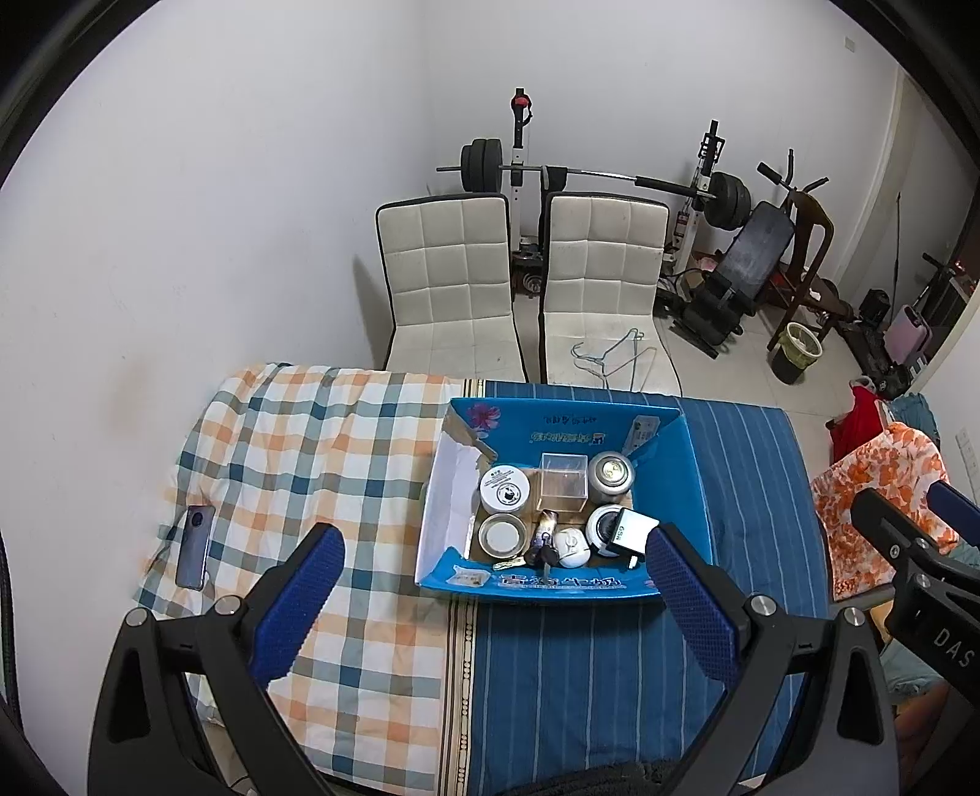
The width across the white round tin at [505, 488] works out to 6.8 centimetres.
Measured in 3D, the distance from the dark phone at [196, 546] to the white round tin at [505, 488] is 54.5 centimetres.
When the plaid cloth and the blue cardboard box are compared by camera distance, the farther is the plaid cloth.
In reality, the open round tin at [502, 534] is 6.6 centimetres wide.
Relative to the camera, the silver can sits at a depth of 49.2 centimetres.
